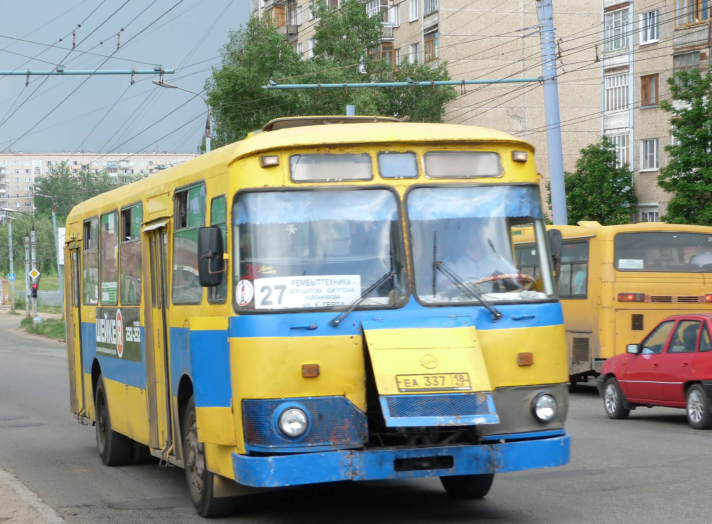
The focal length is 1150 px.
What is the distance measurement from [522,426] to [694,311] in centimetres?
1427

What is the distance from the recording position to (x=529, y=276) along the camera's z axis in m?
8.28

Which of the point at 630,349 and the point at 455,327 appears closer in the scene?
the point at 455,327

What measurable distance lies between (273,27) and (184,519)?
49.8 m

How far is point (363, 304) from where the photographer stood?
25.6 feet

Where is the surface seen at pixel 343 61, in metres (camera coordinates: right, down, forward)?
(-0.62, -9.89, 56.72)

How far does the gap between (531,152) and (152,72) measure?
16.0 meters

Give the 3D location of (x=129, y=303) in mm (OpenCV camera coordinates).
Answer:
(-2225, 409, 11244)

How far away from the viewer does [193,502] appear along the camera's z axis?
9.22m

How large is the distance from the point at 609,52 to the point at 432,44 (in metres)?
10.7

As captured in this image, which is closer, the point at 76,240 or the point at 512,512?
the point at 512,512

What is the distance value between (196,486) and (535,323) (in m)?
3.01

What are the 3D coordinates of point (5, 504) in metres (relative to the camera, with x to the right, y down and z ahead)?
(-3.10, 2.14, 10.12)

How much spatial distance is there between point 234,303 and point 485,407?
1.82m

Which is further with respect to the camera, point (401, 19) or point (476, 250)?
point (401, 19)

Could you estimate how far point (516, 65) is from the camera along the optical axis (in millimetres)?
60582

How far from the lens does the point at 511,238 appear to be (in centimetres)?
825

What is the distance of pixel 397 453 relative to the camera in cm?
758

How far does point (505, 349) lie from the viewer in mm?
7931

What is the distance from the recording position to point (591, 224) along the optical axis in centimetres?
2203

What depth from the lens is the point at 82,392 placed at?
14027 millimetres

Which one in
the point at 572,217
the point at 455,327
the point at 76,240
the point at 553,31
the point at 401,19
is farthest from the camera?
the point at 401,19

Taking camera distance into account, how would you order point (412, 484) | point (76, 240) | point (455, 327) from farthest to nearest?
point (76, 240) → point (412, 484) → point (455, 327)
